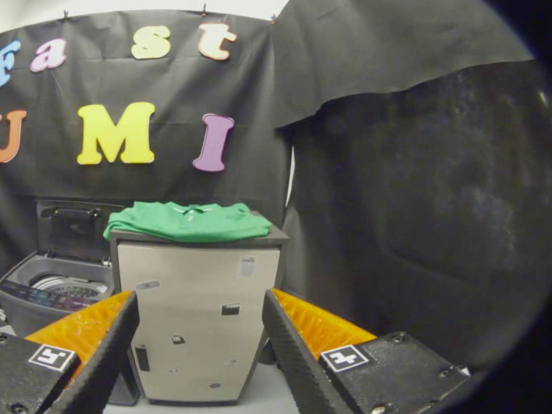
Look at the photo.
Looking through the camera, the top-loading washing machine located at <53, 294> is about 44.9 centimetres away.
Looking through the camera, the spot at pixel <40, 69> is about 62.7 centimetres away.
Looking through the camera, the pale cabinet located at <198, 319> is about 53.4 centimetres away.
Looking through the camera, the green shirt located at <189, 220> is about 54.8 centimetres away.
